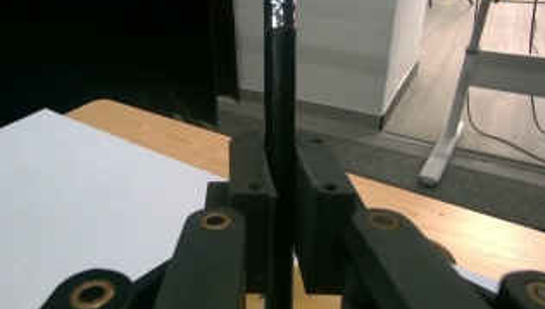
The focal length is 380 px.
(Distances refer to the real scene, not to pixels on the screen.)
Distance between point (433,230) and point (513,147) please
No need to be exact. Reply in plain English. Around 5ft, point to point.
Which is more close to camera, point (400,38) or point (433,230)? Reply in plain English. Point (433,230) sits closer.
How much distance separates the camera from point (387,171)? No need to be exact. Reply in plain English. Roughly 5ft.
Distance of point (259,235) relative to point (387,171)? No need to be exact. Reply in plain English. Roughly 5ft.
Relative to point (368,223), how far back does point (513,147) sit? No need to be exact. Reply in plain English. 5ft behind.
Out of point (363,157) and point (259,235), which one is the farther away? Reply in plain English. The farther one is point (363,157).
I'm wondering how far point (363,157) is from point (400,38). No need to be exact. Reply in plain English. Estimated: 2ft.
